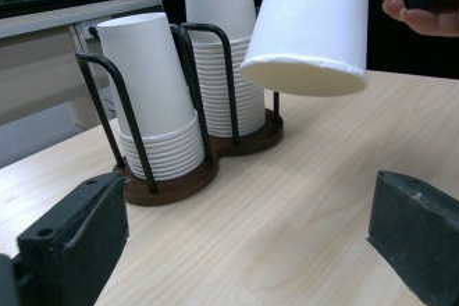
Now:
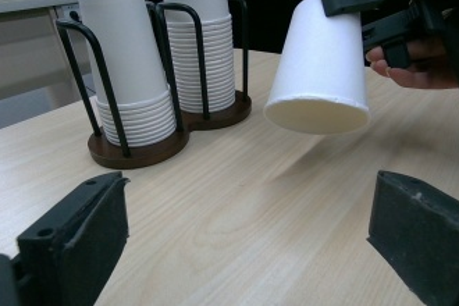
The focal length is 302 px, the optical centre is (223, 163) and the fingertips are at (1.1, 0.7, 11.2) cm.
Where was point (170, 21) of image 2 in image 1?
[196, 42]
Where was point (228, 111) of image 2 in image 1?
[260, 134]
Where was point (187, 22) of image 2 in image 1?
[214, 43]
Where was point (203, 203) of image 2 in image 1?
[242, 249]
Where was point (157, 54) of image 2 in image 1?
[183, 80]
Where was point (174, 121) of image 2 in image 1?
[202, 150]
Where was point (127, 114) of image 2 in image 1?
[152, 147]
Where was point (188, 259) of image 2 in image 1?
out of view
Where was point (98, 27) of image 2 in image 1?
[119, 57]
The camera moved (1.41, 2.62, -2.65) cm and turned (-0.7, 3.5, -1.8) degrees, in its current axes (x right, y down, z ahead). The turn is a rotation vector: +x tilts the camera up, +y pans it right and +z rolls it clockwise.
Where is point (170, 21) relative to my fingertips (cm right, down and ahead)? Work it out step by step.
In image 1: (196, 42)
Lens distortion: small
Corrected for the turn = (196, 42) rotated by (0.7, -3.5, 1.8) degrees = (181, 36)
Shift in y = 36 − 21 = 15 px
Pixels from centre = 36 − 163 = -127 px
Depth = (focal length × move down − pixels from centre × move ahead) / shift = (302 × 2.62 − (-127) × (-2.65)) / 15 = (791.24 − 336.55) / 15 = 454.69 / 15 = 30.3 cm
Right of the camera ≈ -5.4 cm
Down from the camera ≈ -14.4 cm
Offset = (right, down, depth) − fingertips = (-5.4, -14.4, 30.3) − (1.1, 0.7, 11.2) = (-6.5, -15.1, 19.1) cm
Between the fingers? no
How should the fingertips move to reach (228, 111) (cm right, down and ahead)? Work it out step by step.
In image 1: (260, 134)
Lens distortion: small
Corrected for the turn = (260, 134) rotated by (0.7, -3.5, 1.8) degrees = (242, 131)
Shift in y = 131 − 111 = 20 px
Pixels from centre = 131 − 163 = -32 px
Depth = (focal length × move down − pixels from centre × move ahead) / shift = (302 × 2.62 − (-32) × (-2.65)) / 20 = (791.24 − 84.8) / 20 = 706.44 / 20 = 35.3 cm
Right of the camera = (x − centre x) × depth / focal length = (228 − 223) × 35.3 / 302 = 0.6 cm
Down from the camera = (y − centre y) × depth / focal length = (111 − 163) × 35.3 / 302 = -6.1 cm
Offset = (right, down, depth) − fingertips = (0.6, -6.1, 35.3) − (1.1, 0.7, 11.2) = (-0.5, -6.8, 24.1) cm
Between the fingers? no
